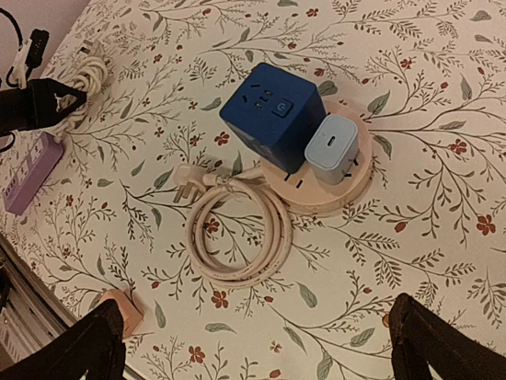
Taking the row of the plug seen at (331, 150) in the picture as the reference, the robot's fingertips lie below it.
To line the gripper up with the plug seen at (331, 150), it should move 0.056m to the right and 0.001m up.
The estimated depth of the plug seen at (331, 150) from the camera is 0.218m.
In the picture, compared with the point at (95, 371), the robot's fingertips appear higher.
